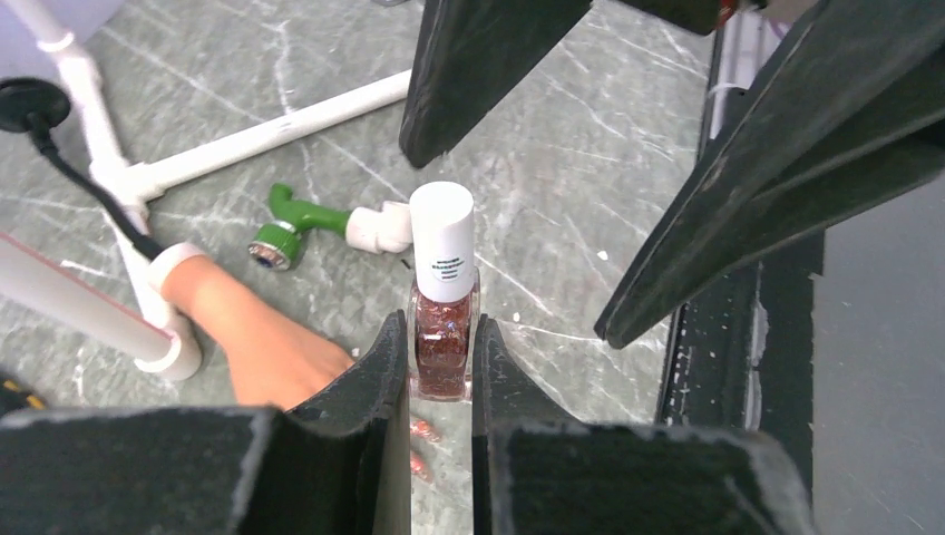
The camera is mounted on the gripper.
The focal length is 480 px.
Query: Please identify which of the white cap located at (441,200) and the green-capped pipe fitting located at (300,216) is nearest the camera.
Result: Between the white cap located at (441,200) and the green-capped pipe fitting located at (300,216), the lens is nearest to the white cap.
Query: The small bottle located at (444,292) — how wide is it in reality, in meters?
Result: In reality, the small bottle located at (444,292) is 0.018 meters wide.
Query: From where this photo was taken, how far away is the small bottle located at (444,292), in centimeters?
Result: The small bottle located at (444,292) lies at roughly 12.6 centimeters from the camera.
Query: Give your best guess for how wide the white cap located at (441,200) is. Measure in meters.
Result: The estimated width of the white cap located at (441,200) is 0.015 meters.
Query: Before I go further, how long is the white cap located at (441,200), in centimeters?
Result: The actual length of the white cap located at (441,200) is close to 3.1 centimeters.
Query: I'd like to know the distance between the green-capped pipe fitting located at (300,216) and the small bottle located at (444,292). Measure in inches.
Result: In the real scene, the green-capped pipe fitting located at (300,216) and the small bottle located at (444,292) are separated by 13.8 inches, point to point.
